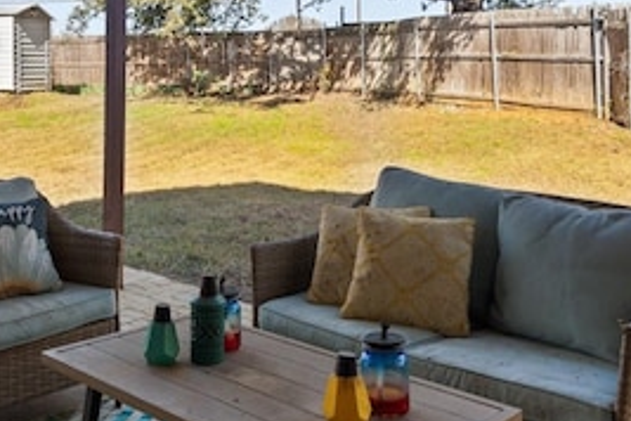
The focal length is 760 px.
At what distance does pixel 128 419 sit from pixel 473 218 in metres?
1.41

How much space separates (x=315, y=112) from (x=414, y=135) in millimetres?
2047

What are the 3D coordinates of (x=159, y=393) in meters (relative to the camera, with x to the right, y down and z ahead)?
(-0.38, 0.43, 1.88)

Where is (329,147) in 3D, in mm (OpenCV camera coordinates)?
(150, -751, 8990)

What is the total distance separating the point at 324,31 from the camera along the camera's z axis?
1152cm

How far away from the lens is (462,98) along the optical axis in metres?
10.2

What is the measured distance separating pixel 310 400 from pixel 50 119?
9.78 metres

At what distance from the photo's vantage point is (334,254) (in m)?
2.78

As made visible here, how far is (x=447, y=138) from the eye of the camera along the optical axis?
8.81 m

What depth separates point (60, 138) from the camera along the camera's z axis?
9.50 metres

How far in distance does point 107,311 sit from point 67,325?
0.61ft

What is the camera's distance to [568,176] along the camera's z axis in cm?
707

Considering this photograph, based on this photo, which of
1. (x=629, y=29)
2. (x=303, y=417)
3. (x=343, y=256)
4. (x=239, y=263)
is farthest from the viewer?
(x=629, y=29)

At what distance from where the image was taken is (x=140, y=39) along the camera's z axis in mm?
12898

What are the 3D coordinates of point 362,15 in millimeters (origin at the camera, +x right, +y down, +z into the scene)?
(722, -3023, 11601)

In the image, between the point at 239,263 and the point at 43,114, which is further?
the point at 43,114

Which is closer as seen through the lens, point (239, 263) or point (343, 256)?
point (343, 256)

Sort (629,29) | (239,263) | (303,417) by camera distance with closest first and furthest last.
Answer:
(303,417), (239,263), (629,29)

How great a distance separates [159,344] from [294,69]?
10.2 m

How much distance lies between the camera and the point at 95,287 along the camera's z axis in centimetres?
294

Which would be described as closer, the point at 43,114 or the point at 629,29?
the point at 629,29

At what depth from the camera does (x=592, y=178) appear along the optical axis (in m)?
6.89

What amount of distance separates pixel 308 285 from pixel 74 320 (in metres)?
0.87
